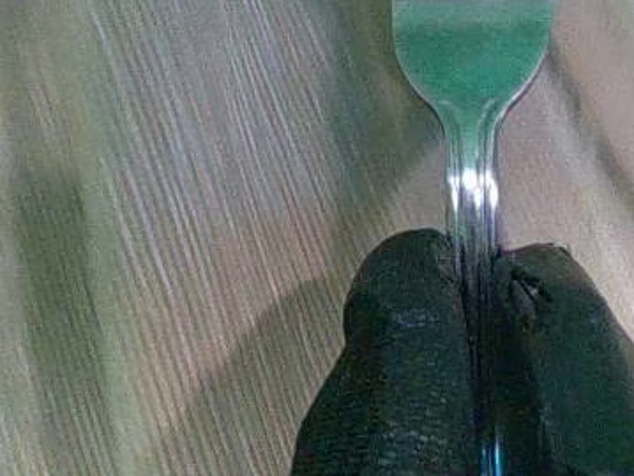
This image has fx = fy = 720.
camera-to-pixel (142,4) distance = 0.13m.
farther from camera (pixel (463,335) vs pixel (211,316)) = Pixel (211,316).
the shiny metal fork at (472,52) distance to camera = 0.11m.
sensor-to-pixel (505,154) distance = 0.12m.
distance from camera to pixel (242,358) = 0.12m.
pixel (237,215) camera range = 0.12m.
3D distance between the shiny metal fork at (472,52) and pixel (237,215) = 0.05m.
